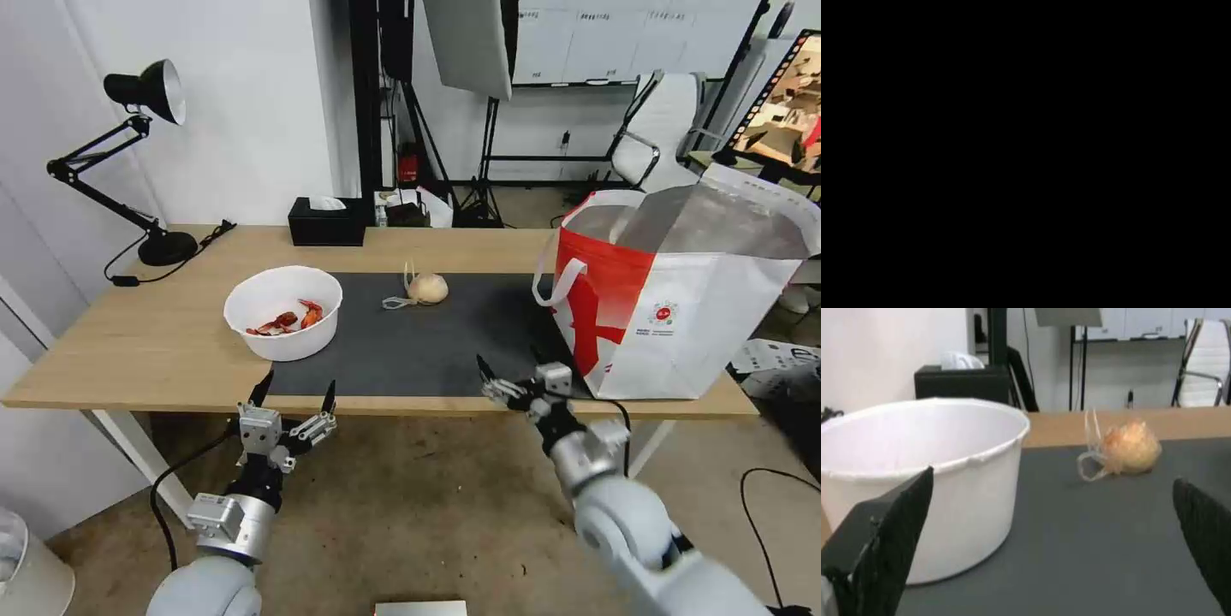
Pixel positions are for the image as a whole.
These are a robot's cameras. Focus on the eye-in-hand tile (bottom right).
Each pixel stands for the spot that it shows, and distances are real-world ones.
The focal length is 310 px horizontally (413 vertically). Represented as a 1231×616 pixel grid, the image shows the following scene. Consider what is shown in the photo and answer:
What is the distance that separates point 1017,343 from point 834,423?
2766mm

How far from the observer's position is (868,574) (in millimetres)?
81

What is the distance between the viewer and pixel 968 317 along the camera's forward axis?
33.65 inches

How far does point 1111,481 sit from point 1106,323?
2.664m

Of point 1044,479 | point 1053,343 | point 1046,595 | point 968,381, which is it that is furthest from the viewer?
point 1053,343

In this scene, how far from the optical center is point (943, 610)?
0.255m

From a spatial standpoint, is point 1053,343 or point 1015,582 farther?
point 1053,343

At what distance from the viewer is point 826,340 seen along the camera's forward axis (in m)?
0.740

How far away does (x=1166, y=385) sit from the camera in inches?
130.12

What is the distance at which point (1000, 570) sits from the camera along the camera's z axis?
298mm

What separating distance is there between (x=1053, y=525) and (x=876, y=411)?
25.0 centimetres

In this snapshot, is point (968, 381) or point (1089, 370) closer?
point (968, 381)

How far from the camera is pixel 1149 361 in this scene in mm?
3216

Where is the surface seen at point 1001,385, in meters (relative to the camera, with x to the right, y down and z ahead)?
(-0.053, -0.124, 0.691)

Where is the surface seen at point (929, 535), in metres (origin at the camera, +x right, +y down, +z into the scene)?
(-0.080, 0.046, 0.258)

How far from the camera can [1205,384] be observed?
231.3 centimetres

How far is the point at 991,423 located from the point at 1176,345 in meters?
3.328

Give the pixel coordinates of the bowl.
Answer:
(911, 462)
